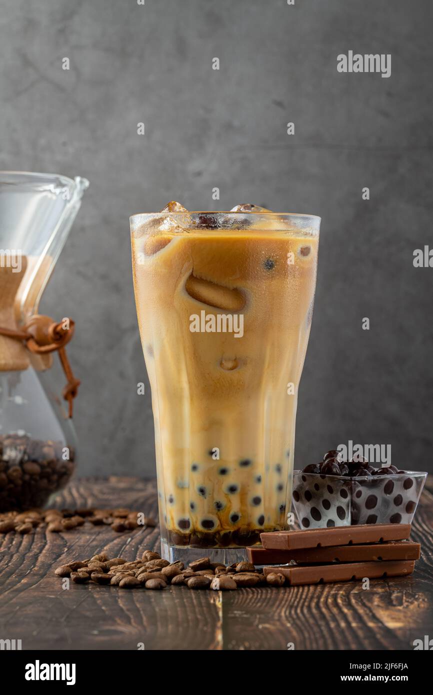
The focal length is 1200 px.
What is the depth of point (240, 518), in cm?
54.1
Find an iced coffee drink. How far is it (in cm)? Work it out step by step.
Location: (222, 368)
Edges: (219, 557), (228, 212)
Size in the image = sqrt((228 - 219)^2 + (557 - 212)^2) = 345 px
Physical size ≈ 15.6 cm
Distance = focal length * physical size / size in the image = 1200 * 15.6 / 345 = 54.3 cm
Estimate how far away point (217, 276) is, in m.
0.538
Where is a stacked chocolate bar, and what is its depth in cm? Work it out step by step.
Location: (337, 553)
Edges: (248, 557), (419, 549)
Size in the image = sqrt((419 - 248)^2 + (557 - 549)^2) = 171 px
Physical size ≈ 7.3 cm
Distance = focal length * physical size / size in the image = 1200 * 7.3 / 171 = 51.2 cm
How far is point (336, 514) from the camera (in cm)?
55.7
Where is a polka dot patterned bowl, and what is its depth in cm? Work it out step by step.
Location: (356, 498)
Edges: (293, 501), (420, 494)
Size in the image = sqrt((420 - 293)^2 + (501 - 494)^2) = 127 px
Physical size ≈ 5.9 cm
Distance = focal length * physical size / size in the image = 1200 * 5.9 / 127 = 55.7 cm
